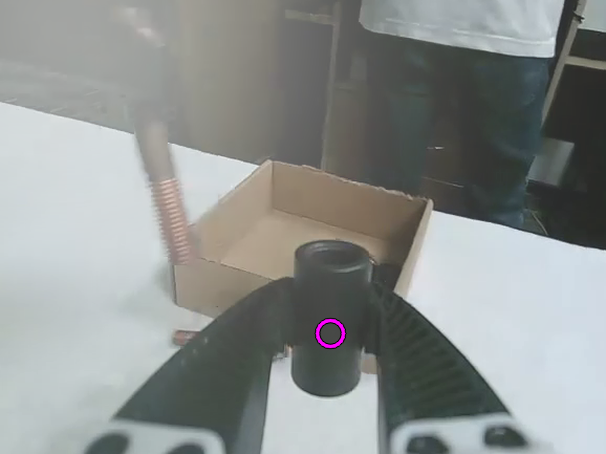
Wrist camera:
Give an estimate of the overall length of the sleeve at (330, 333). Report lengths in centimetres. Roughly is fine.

~5 cm.

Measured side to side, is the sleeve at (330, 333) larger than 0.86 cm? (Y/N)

Y.

